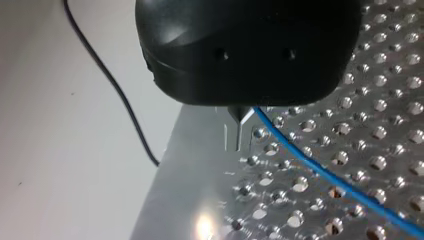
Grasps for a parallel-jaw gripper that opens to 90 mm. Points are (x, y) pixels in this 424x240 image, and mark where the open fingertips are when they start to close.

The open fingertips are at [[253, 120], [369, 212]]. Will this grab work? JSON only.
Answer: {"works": true}

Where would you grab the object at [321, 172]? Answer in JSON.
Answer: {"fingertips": [[254, 124], [371, 201]]}

